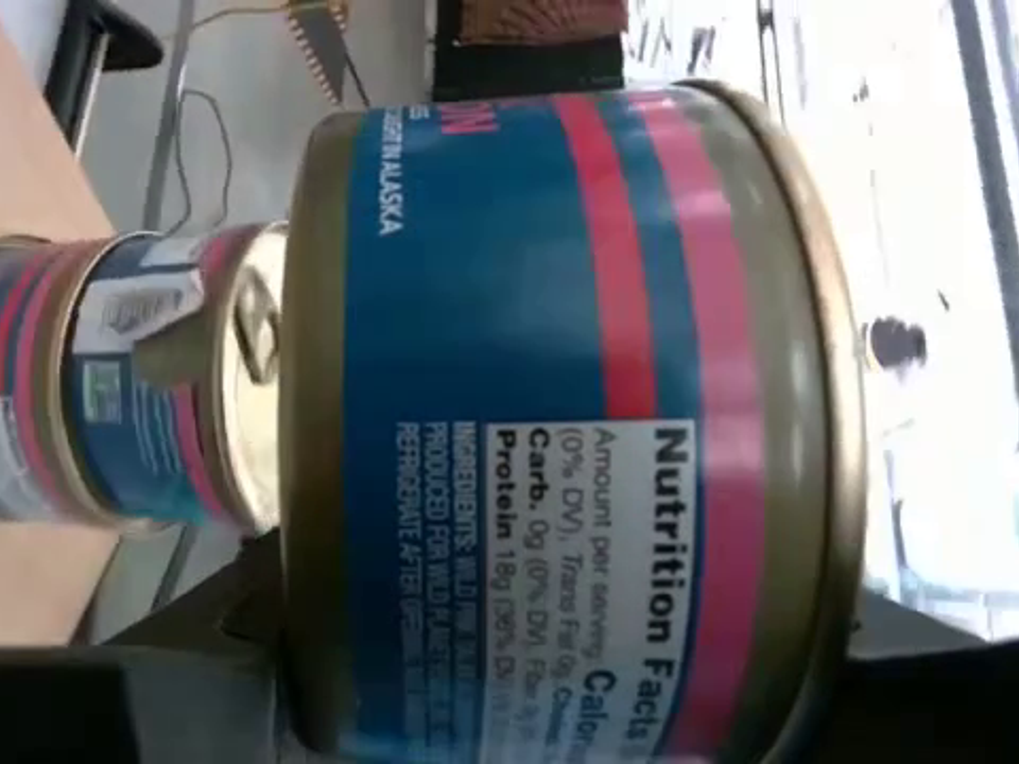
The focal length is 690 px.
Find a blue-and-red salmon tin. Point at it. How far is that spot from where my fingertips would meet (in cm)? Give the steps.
Where the fingertips would meet: at (503, 504), depth ≈ 10.9 cm
Blue-and-red salmon tin: at (130, 417), depth ≈ 14.5 cm
Forward = object depth - fingertip depth = 14.5 - 10.9 = 3.6 cm
Right of the fingertips ≈ -7.5 cm
Down from the fingertips ≈ -1.2 cm
Total distance = √(forward² + right² + down²) = √(3.6² + (-7.5)² + (-1.2)²) = 8.4 cm
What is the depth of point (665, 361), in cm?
6.1
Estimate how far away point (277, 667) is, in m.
0.067
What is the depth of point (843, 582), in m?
0.061
